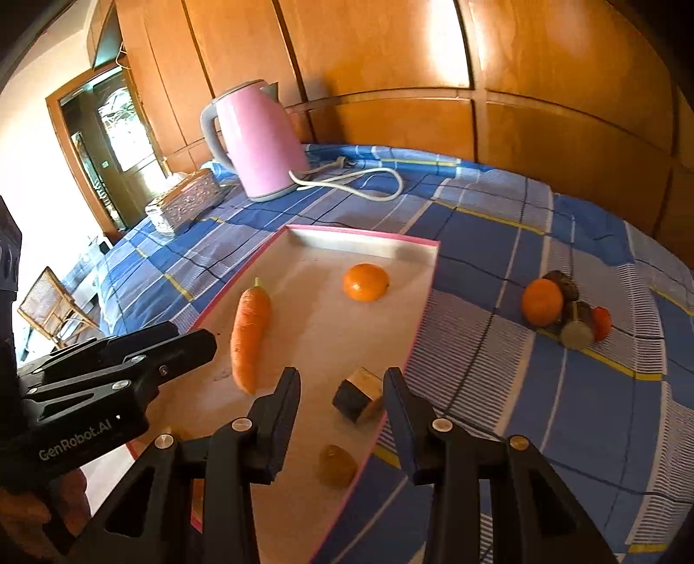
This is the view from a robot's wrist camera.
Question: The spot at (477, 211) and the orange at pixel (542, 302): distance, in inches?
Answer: 7.3 inches

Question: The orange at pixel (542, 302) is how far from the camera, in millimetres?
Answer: 174 millimetres

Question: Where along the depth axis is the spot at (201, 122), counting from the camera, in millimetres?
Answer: 399 millimetres

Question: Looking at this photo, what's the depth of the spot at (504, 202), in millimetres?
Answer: 305 millimetres

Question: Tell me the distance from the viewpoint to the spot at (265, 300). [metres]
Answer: 0.235 metres

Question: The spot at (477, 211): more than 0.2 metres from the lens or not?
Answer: Yes

